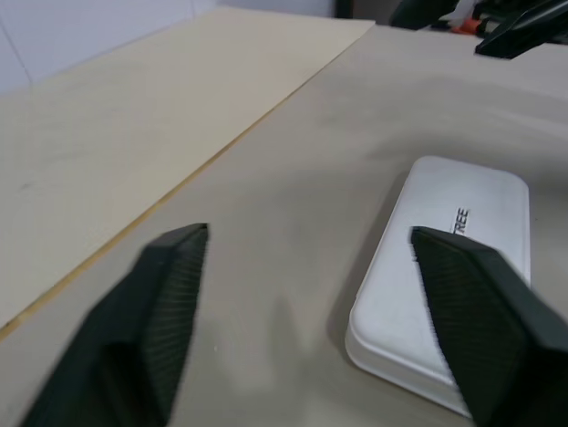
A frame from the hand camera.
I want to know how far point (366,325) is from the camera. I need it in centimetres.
18.8 centimetres
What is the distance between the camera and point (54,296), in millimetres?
244 millimetres
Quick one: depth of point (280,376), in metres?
0.193 metres
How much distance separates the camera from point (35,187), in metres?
0.349 metres
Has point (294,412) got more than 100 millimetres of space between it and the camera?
yes
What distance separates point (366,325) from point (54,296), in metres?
0.207 metres
